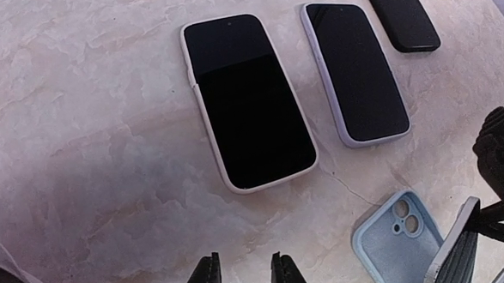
[request] Is the white case located at 194,85 more than 40 cm distant from the gripper fingertips along a straight line? Write 1 for yes and 0 for no.
[reply] 0
[request] To bring the white case located at 194,85 to the light blue phone case located at 397,250, is the motion to the right or to the left in the image?
[reply] Right.
[request] Answer right or left: which side of the black glossy phone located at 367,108 is the gripper on in the image?
[reply] Left.
